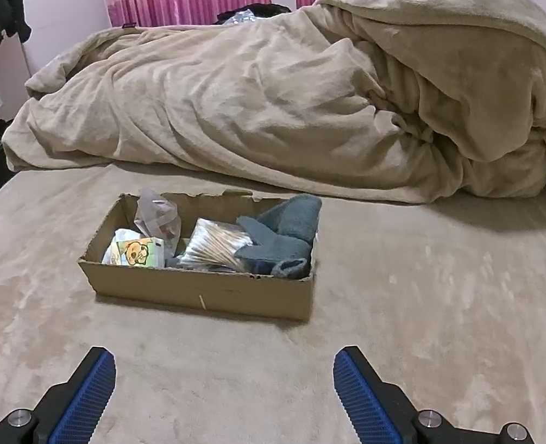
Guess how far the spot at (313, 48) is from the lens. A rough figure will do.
Maybe 590 mm.
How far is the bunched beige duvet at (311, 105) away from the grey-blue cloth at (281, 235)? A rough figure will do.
~216 mm
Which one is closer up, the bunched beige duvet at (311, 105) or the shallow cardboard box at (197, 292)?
The shallow cardboard box is closer.
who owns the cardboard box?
Can't tell who owns it from a photo.
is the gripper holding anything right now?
No, it's empty.
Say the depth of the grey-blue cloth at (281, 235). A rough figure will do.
I'd estimate 342 mm.
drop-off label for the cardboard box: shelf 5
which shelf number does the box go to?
Shelf 5
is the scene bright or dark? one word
Bright
